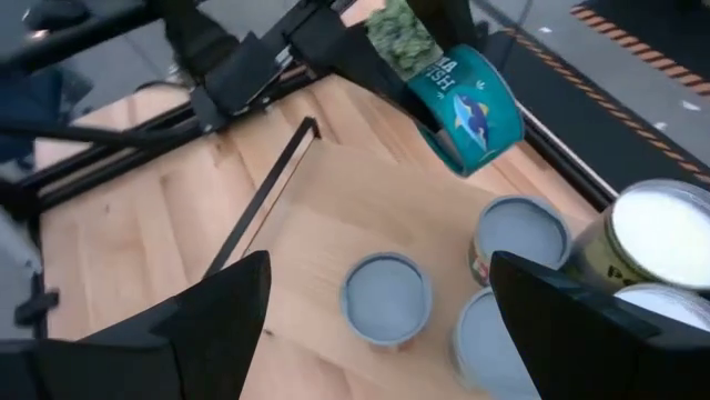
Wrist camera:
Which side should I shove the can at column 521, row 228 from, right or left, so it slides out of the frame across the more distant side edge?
right

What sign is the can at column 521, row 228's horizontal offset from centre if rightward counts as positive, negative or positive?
positive

